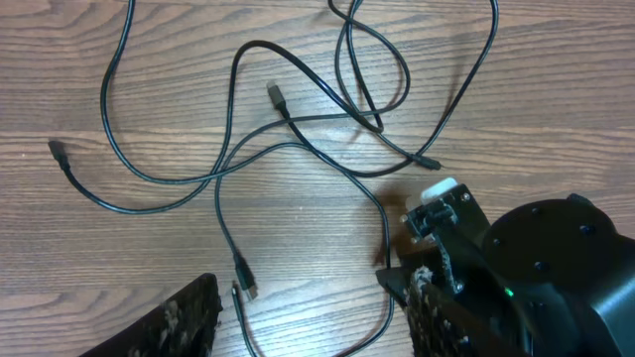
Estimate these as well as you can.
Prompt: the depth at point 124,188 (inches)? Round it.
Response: 13 inches or so.

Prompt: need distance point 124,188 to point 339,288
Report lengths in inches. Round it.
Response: roughly 10 inches

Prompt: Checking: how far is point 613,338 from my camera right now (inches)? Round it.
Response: Roughly 5 inches from the viewpoint.

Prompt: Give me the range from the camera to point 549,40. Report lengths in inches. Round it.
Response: Its depth is about 14 inches.

